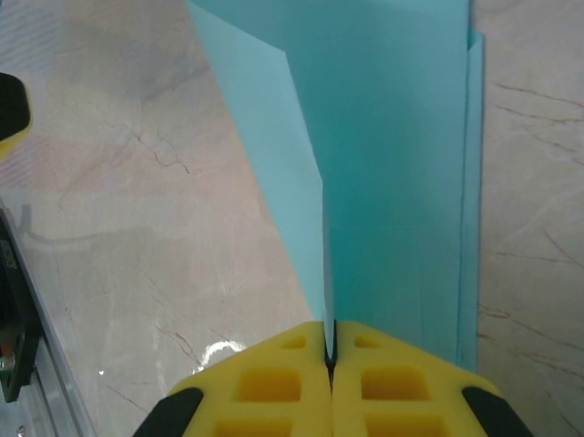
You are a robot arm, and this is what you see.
> Would you say the layered teal paper @ column 343, row 49 is less than 4.2 cm from the gripper's fingertips?
[A] No
[B] Yes
A
